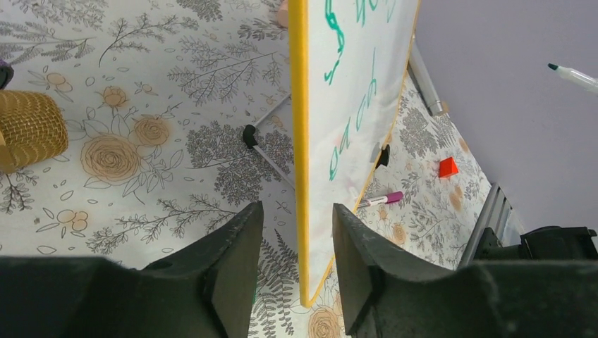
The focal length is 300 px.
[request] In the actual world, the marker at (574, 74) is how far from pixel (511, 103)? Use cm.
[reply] 55.3 cm.
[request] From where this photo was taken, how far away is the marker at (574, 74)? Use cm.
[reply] 22.1 cm.
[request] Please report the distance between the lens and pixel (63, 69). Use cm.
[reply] 23.1 cm.
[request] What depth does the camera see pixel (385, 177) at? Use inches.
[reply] 17.9 in.
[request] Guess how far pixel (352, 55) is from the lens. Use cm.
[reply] 17.4 cm.
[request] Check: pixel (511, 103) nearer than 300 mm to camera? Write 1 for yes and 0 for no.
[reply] 0
